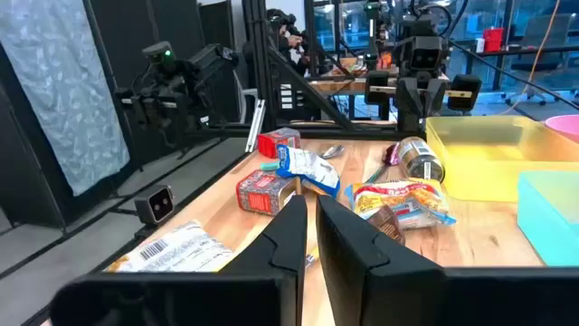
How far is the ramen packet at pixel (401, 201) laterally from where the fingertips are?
13 centimeters right.
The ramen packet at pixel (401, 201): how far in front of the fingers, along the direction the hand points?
22 centimeters.
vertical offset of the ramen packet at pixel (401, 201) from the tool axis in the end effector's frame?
12 centimeters down.
